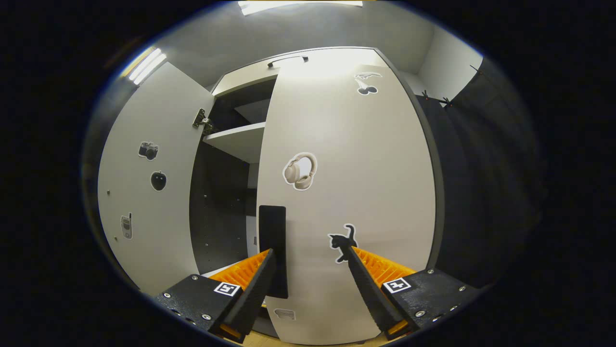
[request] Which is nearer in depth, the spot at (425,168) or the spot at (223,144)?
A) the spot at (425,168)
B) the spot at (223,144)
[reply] A) the spot at (425,168)
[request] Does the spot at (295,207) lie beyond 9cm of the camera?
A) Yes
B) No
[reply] A) Yes
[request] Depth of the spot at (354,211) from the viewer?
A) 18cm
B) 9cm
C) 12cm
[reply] A) 18cm
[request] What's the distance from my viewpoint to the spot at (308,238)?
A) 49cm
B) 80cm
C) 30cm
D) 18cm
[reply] D) 18cm
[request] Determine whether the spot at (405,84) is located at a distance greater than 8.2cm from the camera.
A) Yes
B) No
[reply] A) Yes
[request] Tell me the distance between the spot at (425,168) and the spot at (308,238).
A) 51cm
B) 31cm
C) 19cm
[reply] C) 19cm
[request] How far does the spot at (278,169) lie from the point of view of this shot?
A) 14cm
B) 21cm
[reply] B) 21cm
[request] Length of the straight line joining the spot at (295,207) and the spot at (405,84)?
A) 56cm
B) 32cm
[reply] B) 32cm
